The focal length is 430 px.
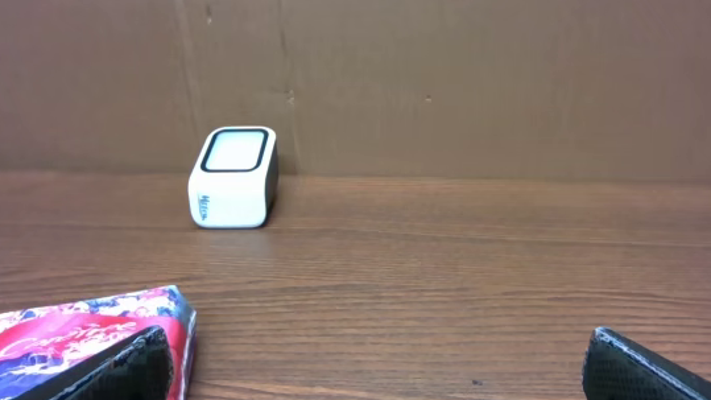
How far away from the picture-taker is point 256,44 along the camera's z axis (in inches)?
22.90

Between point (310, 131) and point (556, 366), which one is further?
point (310, 131)

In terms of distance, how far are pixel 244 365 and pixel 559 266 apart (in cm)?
30.8

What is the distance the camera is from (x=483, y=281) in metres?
0.403

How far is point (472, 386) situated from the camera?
11.74 inches

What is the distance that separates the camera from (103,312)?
0.303m

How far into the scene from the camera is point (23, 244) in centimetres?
50.0

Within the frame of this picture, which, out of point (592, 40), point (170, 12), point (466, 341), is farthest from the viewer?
point (170, 12)

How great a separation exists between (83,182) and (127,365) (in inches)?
26.81

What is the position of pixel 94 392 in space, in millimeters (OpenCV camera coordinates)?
(-43, 32, 72)

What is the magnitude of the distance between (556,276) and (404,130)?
295 mm

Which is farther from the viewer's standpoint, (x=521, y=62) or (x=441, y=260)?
(x=521, y=62)

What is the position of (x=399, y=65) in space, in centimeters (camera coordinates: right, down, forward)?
(5.9, -18.1, 56.9)

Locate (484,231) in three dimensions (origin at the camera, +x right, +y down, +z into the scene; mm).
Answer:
(149, 36, 486)

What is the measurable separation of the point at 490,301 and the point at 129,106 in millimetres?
576

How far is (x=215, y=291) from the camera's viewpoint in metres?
0.410

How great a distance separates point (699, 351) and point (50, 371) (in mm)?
445

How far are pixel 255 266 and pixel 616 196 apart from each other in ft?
1.542

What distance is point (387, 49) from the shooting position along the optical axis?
562 millimetres

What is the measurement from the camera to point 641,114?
0.555m

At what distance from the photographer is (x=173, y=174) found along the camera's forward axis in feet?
2.213

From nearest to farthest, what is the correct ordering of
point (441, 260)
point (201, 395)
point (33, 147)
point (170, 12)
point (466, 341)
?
point (201, 395)
point (466, 341)
point (441, 260)
point (170, 12)
point (33, 147)

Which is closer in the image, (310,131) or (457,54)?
(457,54)
